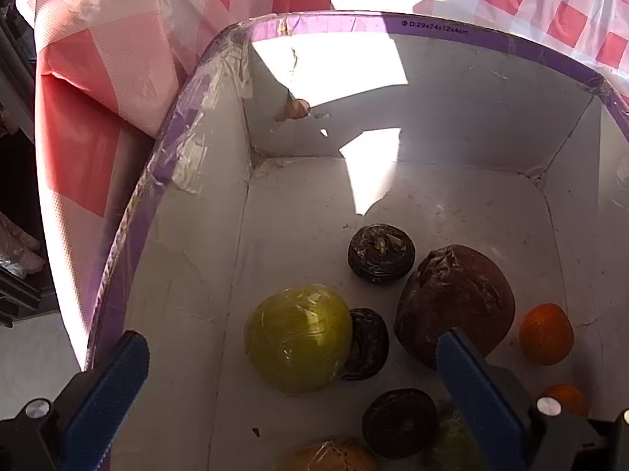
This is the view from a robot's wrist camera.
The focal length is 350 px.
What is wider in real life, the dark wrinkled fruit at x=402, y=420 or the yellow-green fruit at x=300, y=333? yellow-green fruit
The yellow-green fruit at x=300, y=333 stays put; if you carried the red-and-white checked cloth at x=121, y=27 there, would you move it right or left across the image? right
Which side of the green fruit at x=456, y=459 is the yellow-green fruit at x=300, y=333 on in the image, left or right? left
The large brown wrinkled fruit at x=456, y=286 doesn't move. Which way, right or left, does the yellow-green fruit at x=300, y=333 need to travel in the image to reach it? right
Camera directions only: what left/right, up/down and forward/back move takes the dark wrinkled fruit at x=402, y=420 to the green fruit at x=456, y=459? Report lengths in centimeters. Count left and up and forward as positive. -2.8, -2.0, -1.7
